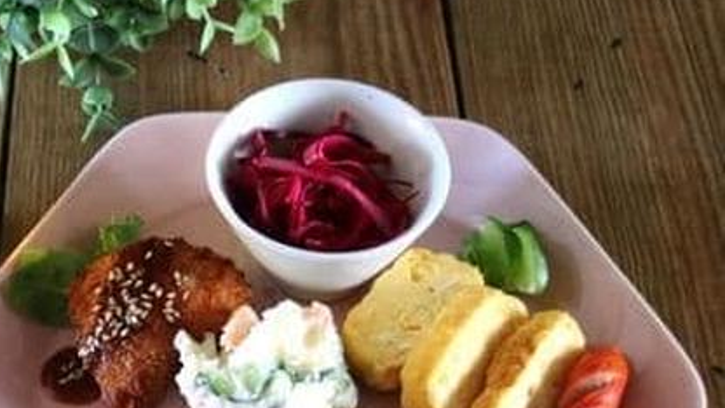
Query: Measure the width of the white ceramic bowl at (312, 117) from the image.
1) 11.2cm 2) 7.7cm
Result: 2
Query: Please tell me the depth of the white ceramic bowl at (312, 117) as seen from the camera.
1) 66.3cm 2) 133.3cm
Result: 1
